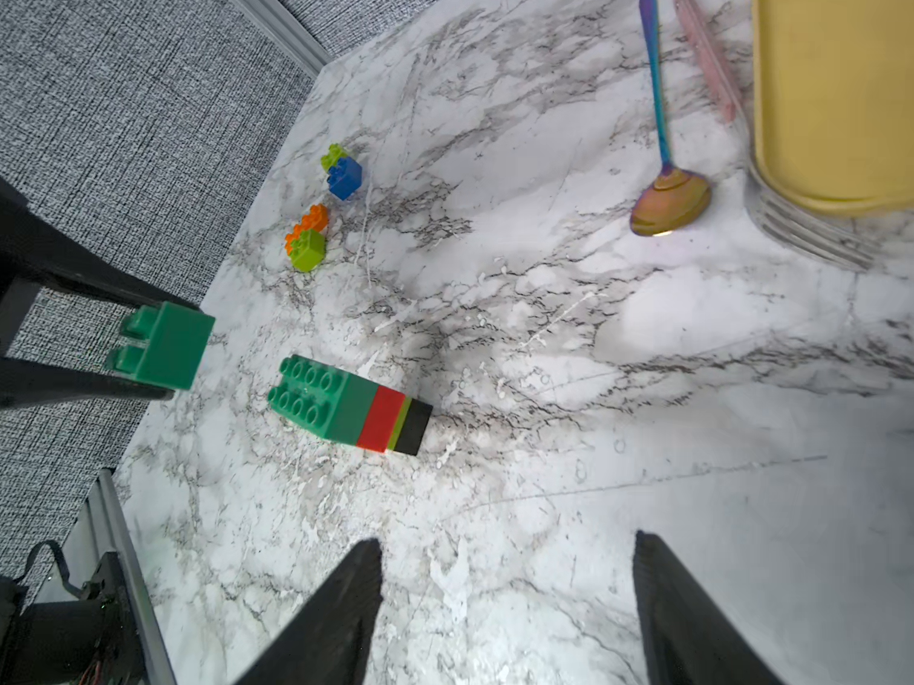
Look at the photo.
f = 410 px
With x counting up from the image's left edge, would assigning the spoon @ column 677, row 196's x to the green toy block @ column 173, row 326 by mistake give an x that is too small or too large?
Answer:
too large
Suppose a half-photo thumbnail must include the spoon @ column 677, row 196. Which half, right or left, should it show?
Answer:
right
